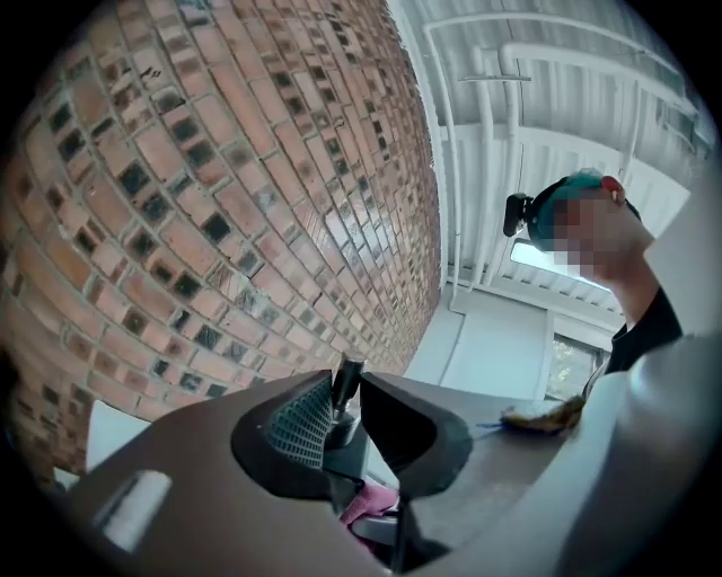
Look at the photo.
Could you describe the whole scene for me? A wide-angle view looks up past a grey gripper with dark padded jaws towards a patterned brick wall on the left. On the right, a person with a blurred face and something mounted on their head stands beneath a white ceiling with pipes running along it.
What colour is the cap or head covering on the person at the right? It is teal.
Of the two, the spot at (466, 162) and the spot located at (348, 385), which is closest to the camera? the spot located at (348, 385)
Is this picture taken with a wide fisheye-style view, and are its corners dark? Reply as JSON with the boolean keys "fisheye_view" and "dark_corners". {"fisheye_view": true, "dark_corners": true}
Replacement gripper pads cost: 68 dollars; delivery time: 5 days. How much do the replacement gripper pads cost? 68 dollars
